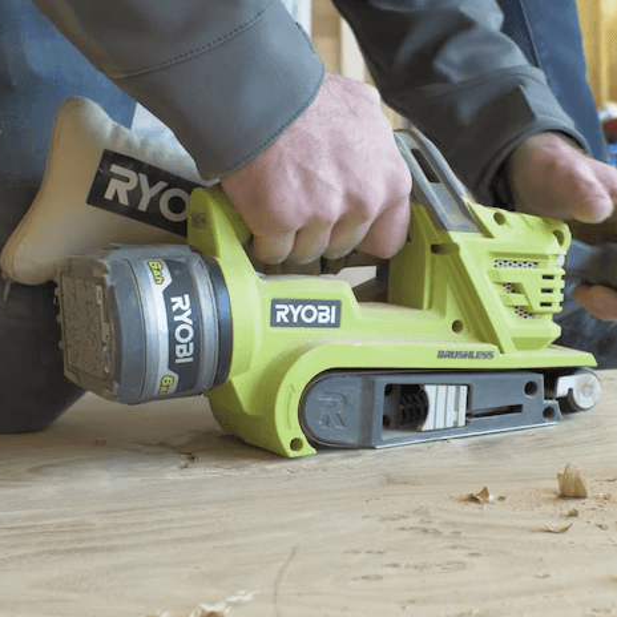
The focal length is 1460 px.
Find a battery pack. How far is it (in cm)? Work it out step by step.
Position in the image: (145, 323)
Edges: (60, 310), (230, 337)
Size in pixels = √((230 - 60)² + (337 - 310)²) = 172 px
Actual size ≈ 10.2 cm
Distance = focal length × actual size / size in pixels = 1460 × 10.2 / 172 = 86.6 cm
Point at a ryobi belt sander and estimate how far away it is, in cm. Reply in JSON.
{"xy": [337, 333], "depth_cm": 92.7}
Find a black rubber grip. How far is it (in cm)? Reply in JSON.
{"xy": [613, 266], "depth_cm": 103.6}
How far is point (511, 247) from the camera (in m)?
0.982
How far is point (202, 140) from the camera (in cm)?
85.7
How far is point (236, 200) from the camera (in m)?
0.880
